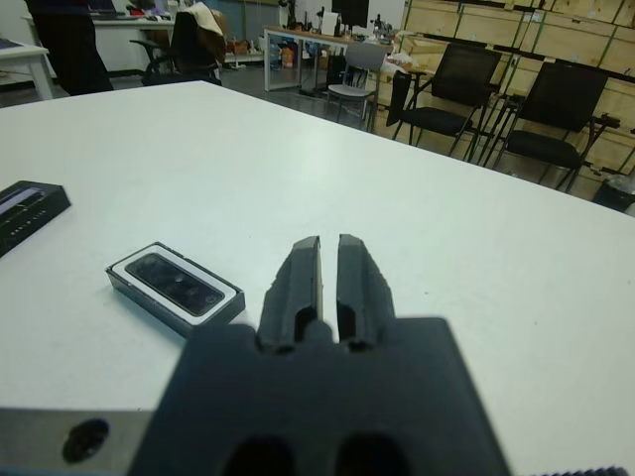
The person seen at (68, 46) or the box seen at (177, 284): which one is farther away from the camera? the person
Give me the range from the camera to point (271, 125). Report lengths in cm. 63.5 centimetres
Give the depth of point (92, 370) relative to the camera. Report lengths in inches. 7.8 inches
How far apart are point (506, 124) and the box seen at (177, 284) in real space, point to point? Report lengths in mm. 2638 millimetres
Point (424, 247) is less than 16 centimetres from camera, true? no
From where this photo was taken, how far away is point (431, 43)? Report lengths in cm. 253.0 centimetres
